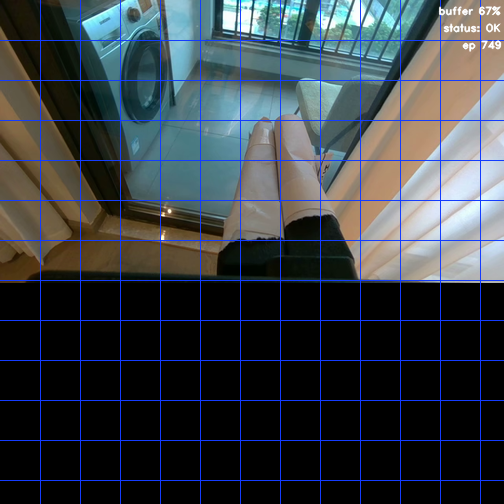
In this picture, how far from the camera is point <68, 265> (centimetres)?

105.0 cm

